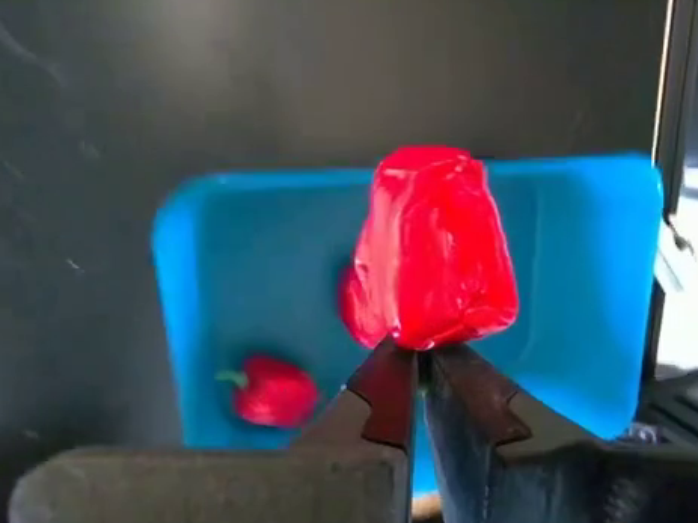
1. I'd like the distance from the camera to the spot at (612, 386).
Approximately 8.5 in
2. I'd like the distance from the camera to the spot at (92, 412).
Approximately 8.6 in
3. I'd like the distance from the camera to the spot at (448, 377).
Approximately 3.1 in
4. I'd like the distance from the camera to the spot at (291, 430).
Approximately 8.8 in
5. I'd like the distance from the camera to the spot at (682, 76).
Approximately 10.1 in
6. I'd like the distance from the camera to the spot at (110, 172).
Approximately 7.8 in
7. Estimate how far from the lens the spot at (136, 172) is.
Approximately 7.9 in
